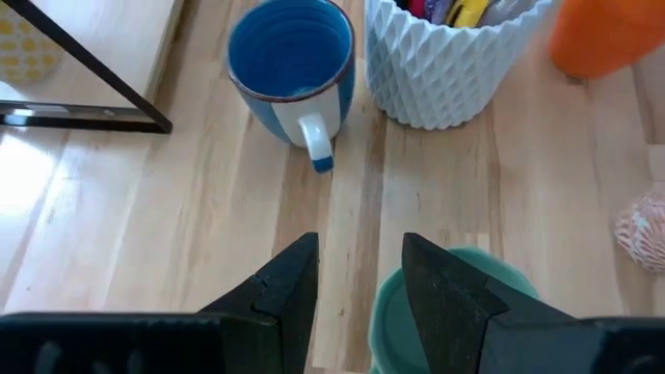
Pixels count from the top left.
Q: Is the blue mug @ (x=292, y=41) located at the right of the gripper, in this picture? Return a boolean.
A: false
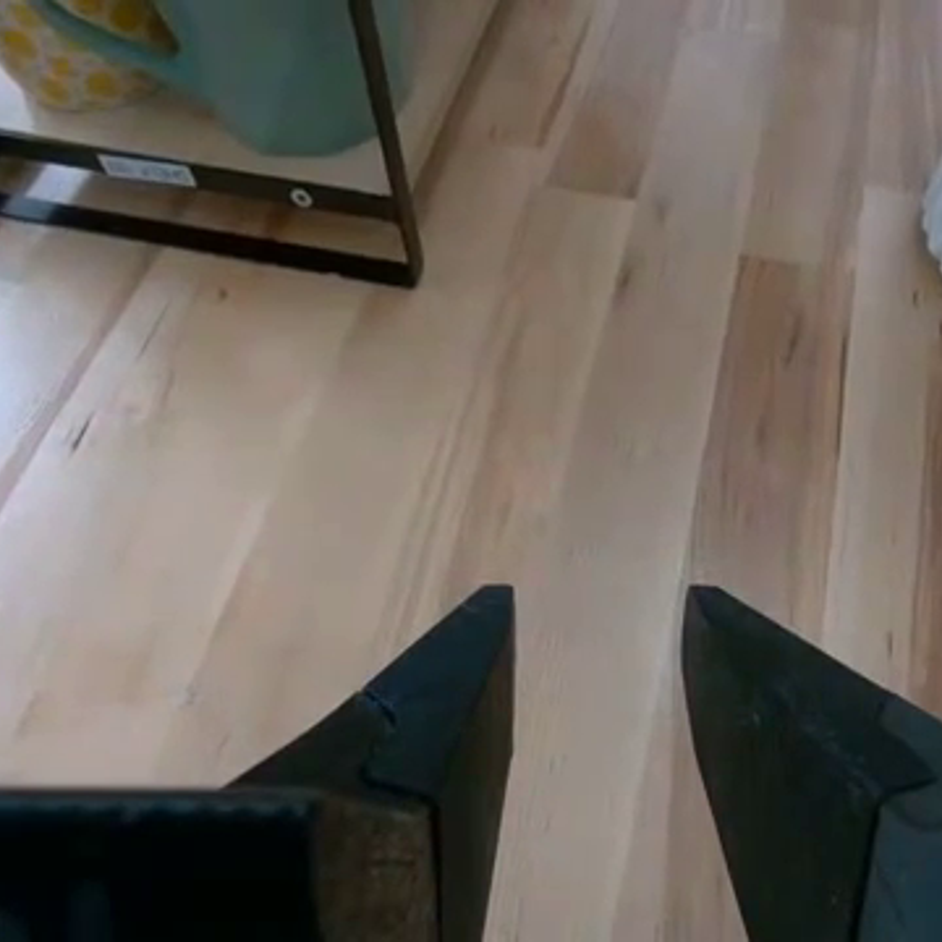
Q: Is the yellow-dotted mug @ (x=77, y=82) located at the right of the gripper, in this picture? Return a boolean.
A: false
